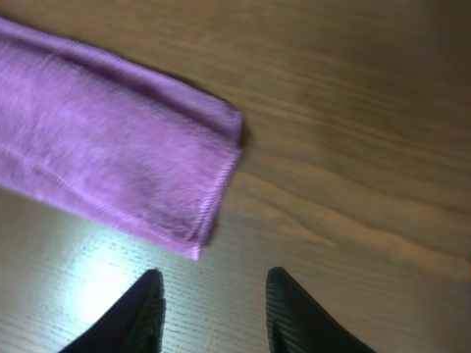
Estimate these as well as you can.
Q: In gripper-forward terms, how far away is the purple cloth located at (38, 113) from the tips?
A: Around 16.8 cm.
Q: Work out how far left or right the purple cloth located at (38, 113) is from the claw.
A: Left: 13.3 cm.
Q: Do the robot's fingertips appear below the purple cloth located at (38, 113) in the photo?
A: Yes.
